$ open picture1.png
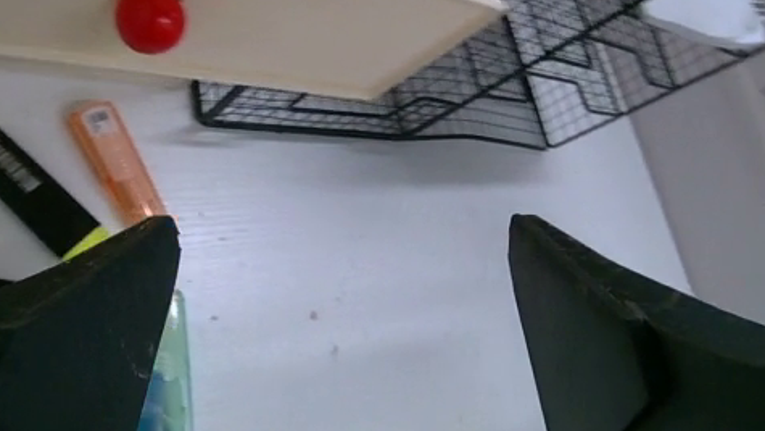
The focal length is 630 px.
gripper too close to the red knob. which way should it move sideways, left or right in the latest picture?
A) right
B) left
A)
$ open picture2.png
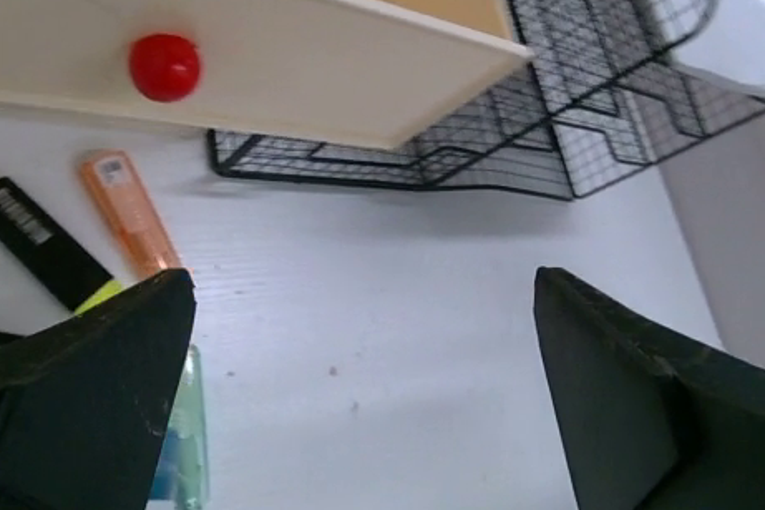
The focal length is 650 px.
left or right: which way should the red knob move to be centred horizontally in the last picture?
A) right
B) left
A)
